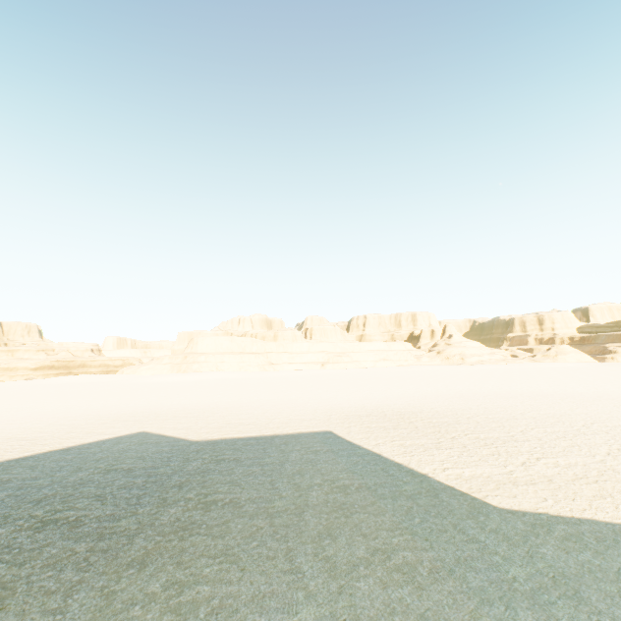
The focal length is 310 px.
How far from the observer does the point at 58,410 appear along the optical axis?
2615 cm

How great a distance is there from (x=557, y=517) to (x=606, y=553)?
4.43ft

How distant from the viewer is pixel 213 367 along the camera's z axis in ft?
246

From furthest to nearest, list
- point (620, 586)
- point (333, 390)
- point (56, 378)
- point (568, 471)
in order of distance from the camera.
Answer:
point (56, 378) > point (333, 390) > point (568, 471) > point (620, 586)

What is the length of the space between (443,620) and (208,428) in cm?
1517

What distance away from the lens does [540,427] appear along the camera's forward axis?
15.7 m

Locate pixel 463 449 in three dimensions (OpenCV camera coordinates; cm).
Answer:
(606, 558, 1249)

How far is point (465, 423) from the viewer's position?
1721 cm

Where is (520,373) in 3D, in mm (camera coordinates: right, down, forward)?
(35838, 11092, 53860)

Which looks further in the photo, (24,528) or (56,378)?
(56,378)

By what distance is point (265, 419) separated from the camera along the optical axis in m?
19.9

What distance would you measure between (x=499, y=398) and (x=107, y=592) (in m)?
28.3

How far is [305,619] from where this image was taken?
4582 millimetres

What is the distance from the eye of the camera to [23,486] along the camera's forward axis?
9.86m

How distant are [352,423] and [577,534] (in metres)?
11.8

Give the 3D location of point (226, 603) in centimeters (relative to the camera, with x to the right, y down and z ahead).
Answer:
(-132, 462, 492)

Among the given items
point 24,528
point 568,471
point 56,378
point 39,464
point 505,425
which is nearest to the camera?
point 24,528

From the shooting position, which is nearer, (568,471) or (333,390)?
(568,471)

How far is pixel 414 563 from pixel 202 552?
4071mm

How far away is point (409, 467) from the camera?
35.0ft

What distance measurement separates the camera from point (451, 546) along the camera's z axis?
6225 millimetres

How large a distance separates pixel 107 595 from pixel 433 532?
6.19m

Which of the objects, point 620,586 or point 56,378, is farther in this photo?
point 56,378
